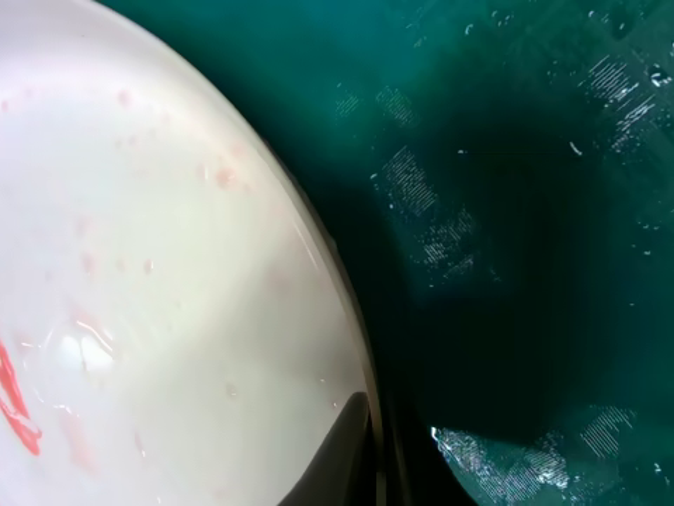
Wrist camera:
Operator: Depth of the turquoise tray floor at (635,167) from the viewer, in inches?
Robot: 3.0 in from the camera.
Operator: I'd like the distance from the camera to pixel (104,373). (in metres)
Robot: I'd say 0.126 m.
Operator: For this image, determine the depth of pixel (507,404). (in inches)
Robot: It's roughly 3.6 in from the lens.
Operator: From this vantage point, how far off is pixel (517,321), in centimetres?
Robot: 8.8 cm.
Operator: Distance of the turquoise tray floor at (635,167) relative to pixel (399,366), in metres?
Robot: Around 0.061 m.
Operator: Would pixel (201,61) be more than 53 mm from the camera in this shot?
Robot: yes
